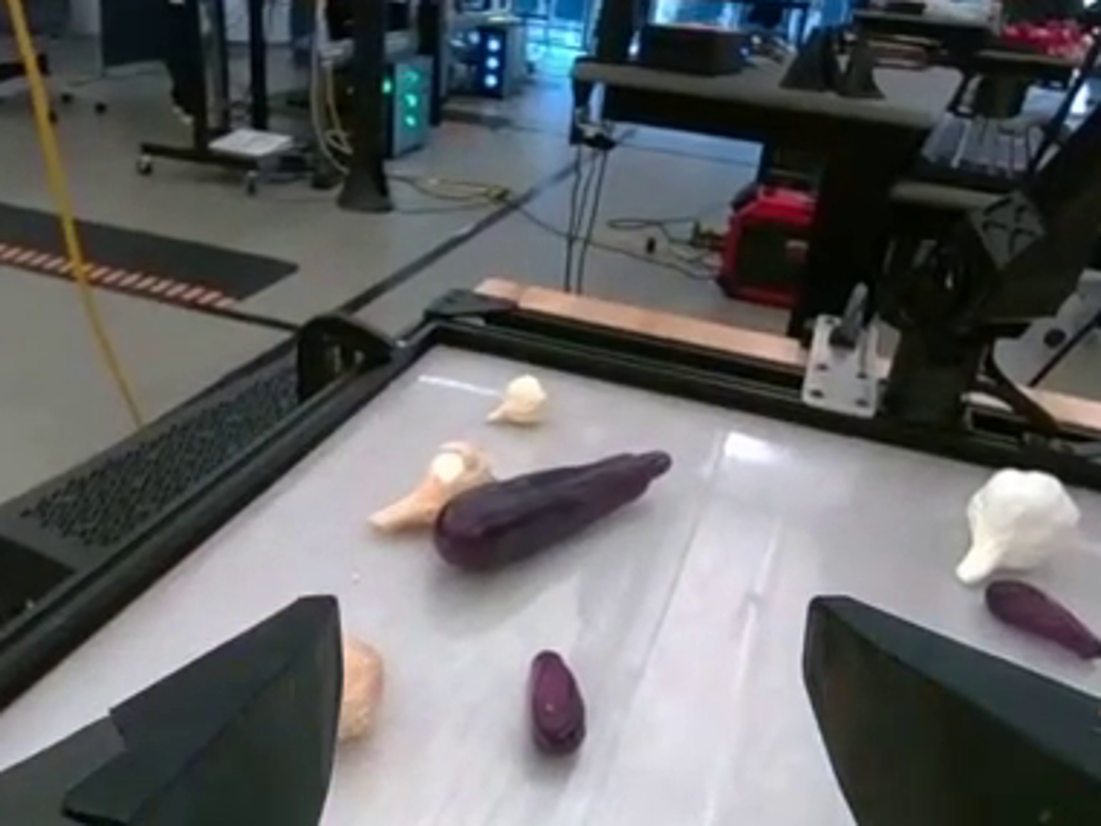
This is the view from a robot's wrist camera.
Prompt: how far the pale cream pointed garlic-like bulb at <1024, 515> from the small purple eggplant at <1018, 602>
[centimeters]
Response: 5 cm

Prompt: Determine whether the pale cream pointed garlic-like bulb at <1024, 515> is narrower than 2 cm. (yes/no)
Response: no

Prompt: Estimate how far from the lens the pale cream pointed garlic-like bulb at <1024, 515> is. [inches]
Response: 20 in

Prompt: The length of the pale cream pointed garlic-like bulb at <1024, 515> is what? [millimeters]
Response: 71 mm

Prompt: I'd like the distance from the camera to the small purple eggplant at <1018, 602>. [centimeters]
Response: 48 cm

